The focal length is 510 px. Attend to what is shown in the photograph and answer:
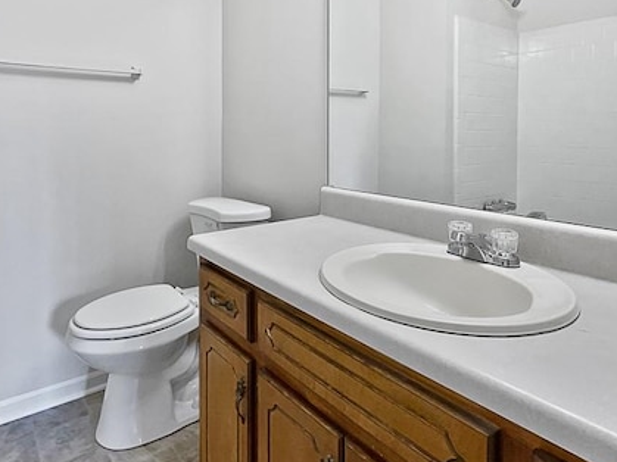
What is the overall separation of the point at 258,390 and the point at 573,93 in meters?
0.92

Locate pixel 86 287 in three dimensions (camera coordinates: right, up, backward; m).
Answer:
(-0.92, -0.24, -2.04)

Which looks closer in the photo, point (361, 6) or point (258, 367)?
point (258, 367)

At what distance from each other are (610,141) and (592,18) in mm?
256

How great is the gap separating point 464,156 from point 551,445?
915 mm

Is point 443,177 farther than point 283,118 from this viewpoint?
No

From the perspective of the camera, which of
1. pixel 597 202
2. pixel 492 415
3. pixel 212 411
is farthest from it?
pixel 212 411

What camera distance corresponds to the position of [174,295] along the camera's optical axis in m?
1.89

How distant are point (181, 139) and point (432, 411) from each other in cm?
186

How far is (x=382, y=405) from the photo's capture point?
0.76 metres

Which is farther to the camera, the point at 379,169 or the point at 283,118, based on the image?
the point at 283,118

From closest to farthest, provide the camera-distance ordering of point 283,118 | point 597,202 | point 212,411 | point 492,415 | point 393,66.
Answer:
1. point 492,415
2. point 597,202
3. point 212,411
4. point 393,66
5. point 283,118

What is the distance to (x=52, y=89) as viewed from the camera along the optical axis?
190cm

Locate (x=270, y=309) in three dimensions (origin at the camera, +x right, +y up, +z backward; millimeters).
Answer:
(-80, -162, -1036)

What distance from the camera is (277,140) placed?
2053 mm

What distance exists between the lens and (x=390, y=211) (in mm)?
1464

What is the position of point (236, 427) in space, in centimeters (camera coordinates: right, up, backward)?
(-17, -46, -117)

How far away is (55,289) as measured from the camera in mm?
1963

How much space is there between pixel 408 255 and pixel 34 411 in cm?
167

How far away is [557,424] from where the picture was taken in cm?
52

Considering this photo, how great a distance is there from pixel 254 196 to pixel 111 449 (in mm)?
1129

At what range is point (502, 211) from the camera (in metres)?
1.23

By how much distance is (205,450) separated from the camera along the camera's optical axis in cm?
134
